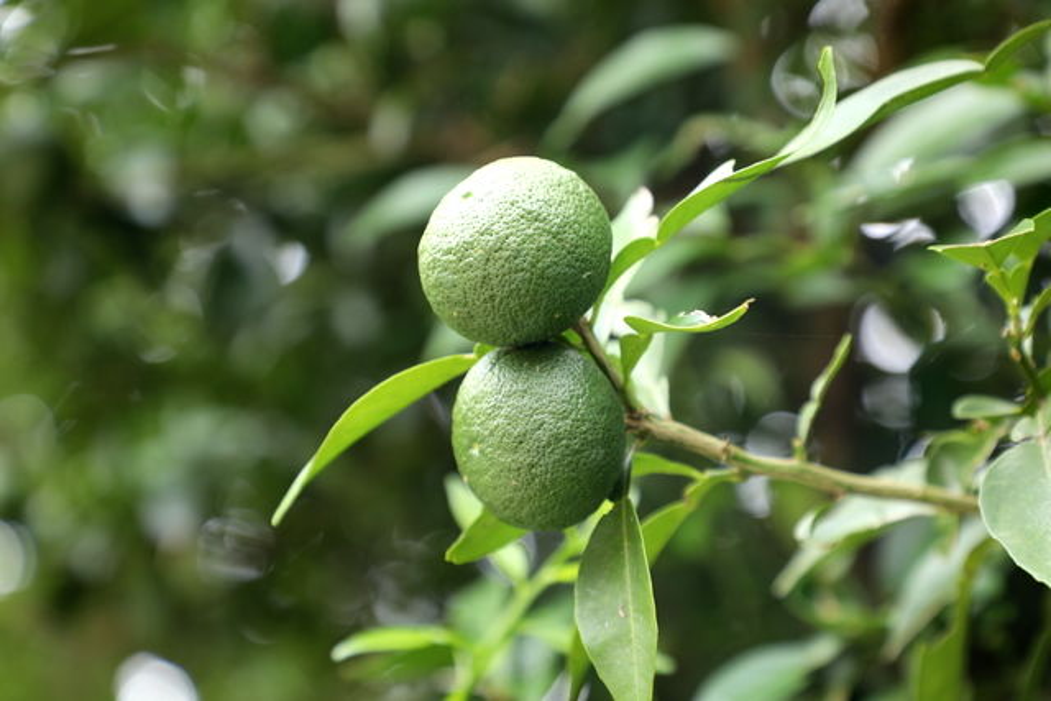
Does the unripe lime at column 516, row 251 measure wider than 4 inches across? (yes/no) No
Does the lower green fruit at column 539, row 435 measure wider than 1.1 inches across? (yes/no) Yes
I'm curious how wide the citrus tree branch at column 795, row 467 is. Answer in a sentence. A grasp on the citrus tree branch at column 795, row 467 requires a jaw opening of about 0.2 inches.
